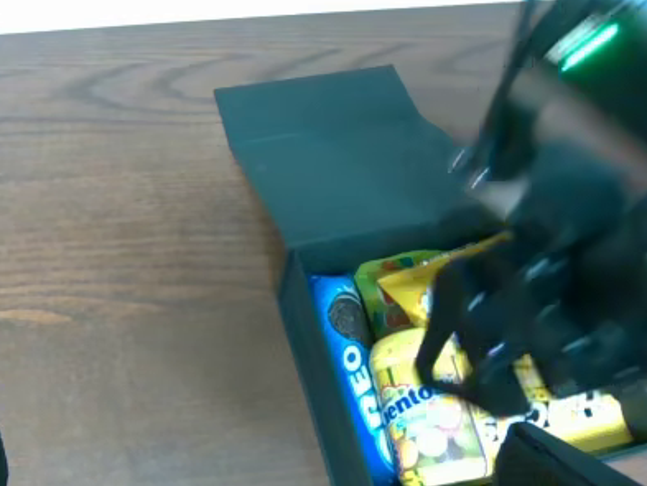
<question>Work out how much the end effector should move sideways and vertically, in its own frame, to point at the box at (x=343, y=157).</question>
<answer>The in-plane displacement from the gripper axis to the box at (x=343, y=157) amounts to 3.5 inches to the right and 2.3 inches down.</answer>
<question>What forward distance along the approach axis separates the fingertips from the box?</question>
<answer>Approximately 16.1 inches.</answer>
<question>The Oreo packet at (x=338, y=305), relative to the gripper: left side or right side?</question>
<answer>Hmm, right.</answer>
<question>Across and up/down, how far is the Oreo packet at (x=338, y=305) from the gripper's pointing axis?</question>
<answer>Go 2.7 inches to the right and 5.1 inches down.</answer>
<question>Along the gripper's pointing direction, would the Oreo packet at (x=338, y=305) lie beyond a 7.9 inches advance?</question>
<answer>Yes</answer>
